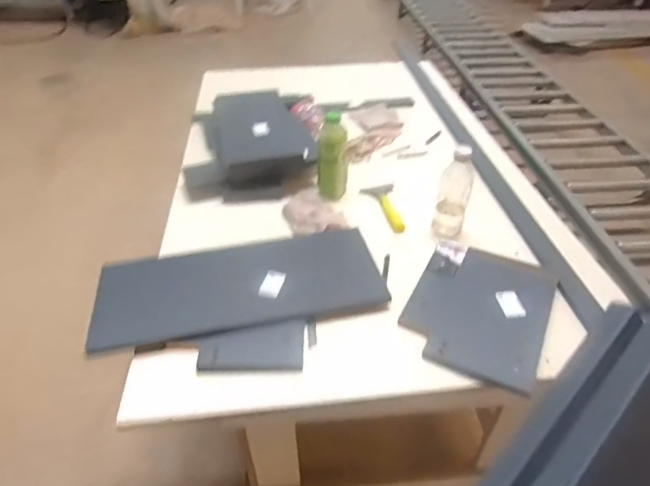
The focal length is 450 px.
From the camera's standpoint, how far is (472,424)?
4.290ft

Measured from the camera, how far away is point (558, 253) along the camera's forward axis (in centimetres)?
104.8

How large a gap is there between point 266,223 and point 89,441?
894 mm

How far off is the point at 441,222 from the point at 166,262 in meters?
0.677

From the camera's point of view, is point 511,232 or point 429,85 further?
point 429,85

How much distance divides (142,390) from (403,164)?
999mm

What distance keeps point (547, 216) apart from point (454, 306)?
47.8cm

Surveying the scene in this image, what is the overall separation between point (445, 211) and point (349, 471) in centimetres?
78.8

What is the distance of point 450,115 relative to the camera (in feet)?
5.474

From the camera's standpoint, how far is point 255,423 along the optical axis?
35.98 inches

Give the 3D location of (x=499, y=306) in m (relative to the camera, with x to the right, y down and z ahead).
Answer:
(0.356, 0.130, 0.923)

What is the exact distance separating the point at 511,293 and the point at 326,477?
0.674 metres

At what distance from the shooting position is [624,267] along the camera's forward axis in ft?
5.881

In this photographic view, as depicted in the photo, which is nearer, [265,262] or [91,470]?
[265,262]

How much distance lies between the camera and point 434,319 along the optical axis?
0.917 metres

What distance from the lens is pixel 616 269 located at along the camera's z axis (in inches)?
71.22

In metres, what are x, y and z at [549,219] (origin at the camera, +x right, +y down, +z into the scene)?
(0.599, -0.063, 1.208)

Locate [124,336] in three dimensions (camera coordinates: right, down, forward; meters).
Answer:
(-0.388, 0.182, 0.877)

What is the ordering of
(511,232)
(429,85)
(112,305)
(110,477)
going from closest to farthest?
1. (112,305)
2. (511,232)
3. (110,477)
4. (429,85)

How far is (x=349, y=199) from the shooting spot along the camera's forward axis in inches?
50.17

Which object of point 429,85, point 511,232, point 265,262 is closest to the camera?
point 265,262

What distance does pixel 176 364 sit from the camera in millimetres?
840

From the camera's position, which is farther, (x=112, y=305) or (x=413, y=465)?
(x=413, y=465)
